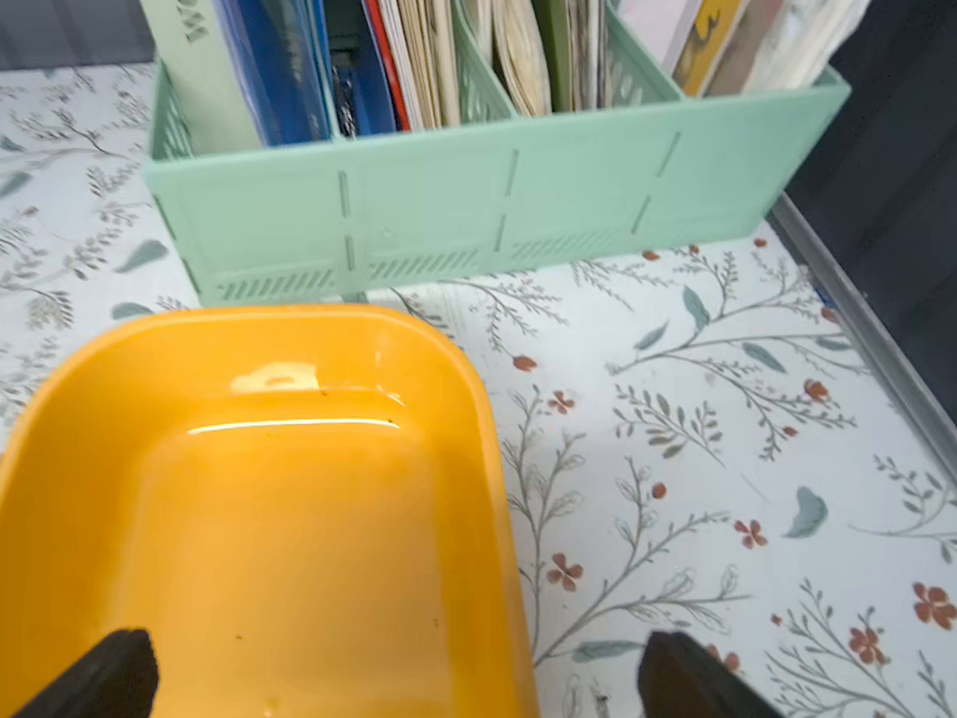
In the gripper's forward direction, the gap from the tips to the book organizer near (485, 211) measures 21.0cm.
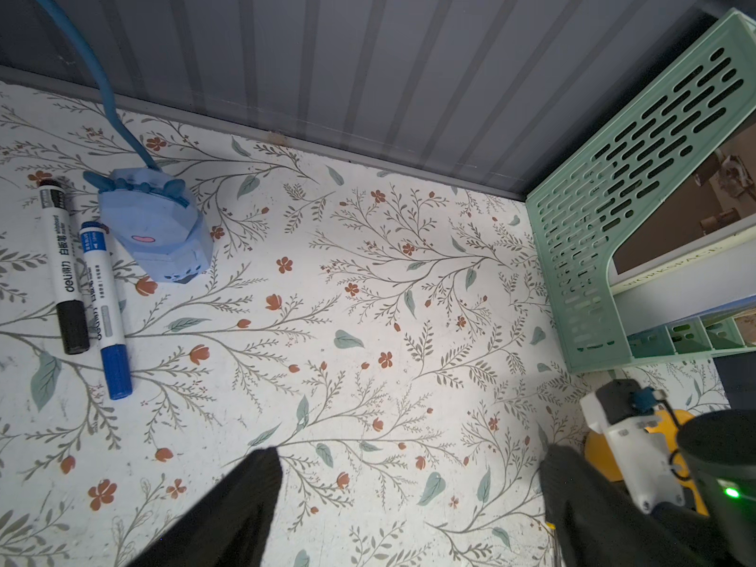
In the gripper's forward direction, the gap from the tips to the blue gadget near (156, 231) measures 15.4cm.
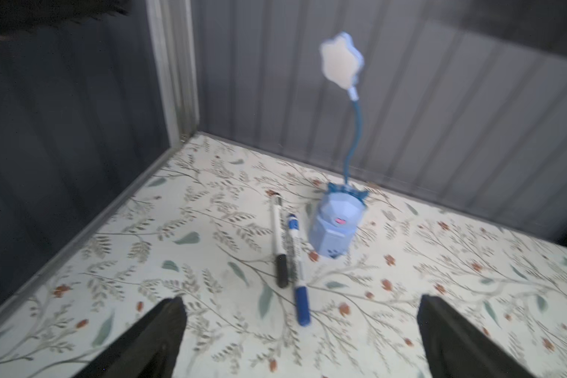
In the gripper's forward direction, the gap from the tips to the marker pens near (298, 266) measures 16.8cm.
